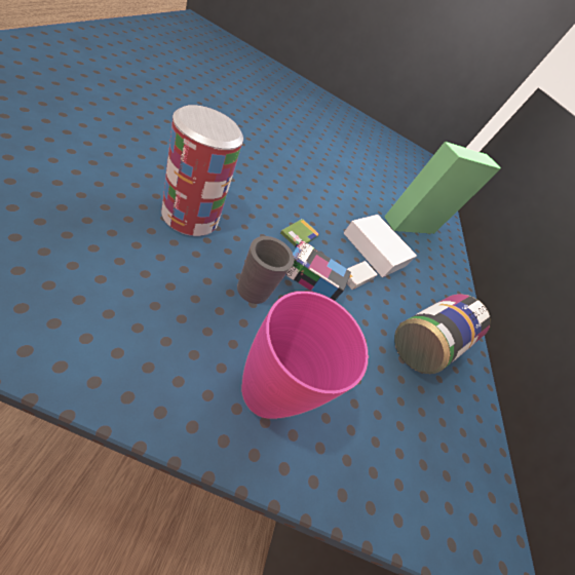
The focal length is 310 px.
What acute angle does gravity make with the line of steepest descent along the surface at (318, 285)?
Roughly 0 deg
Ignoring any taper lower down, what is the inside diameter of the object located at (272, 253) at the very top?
Roughly 0.036 m
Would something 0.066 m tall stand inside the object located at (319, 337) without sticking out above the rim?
Yes
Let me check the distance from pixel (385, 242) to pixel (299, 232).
Roughly 0.137 m
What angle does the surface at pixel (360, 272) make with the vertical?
Roughly 90 deg
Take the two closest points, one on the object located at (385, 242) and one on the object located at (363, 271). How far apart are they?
Roughly 0.021 m
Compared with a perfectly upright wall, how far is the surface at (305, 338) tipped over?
Roughly 7 deg
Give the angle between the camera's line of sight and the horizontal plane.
Roughly 46 deg
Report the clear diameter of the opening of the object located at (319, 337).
Roughly 0.074 m
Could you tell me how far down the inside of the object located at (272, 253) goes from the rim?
Roughly 0.061 m
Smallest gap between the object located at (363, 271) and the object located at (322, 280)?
Roughly 0.013 m
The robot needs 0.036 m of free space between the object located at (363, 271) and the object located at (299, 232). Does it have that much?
Yes
